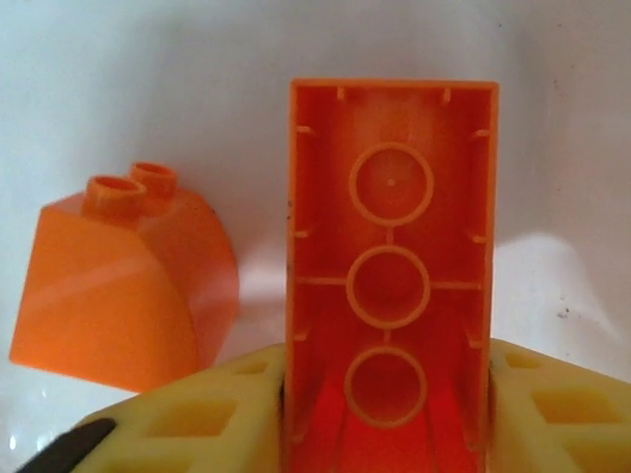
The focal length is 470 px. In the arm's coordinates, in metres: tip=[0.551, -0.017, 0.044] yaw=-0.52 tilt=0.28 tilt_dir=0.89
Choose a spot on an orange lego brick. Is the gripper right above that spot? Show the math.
Orange lego brick: at (394, 159)
Spot straight below the gripper: (384, 363)
Gap right in the image ≈ 0.001 m
Gap up in the image ≈ 0.042 m
Image right, in the arm's axes = (cos(yaw), sin(yaw)) = (cos(-0.52), sin(-0.52)) = (0.868, -0.497)
Image up, in the arm's axes = (-sin(yaw), cos(yaw)) = (0.497, 0.868)
Move = gap right × image right + gap up × image up = 0.001 × (0.868, -0.497) + 0.042 × (0.497, 0.868) = (0.022, 0.036) m
New position = tip + move = (0.551, -0.017) + (0.022, 0.036) = (0.573, 0.019) m
Length of the move = √(0.022² + 0.036²) = 0.042 m
Lined up (within 0.02 m)? 0.042 ≥ 0.02, so no
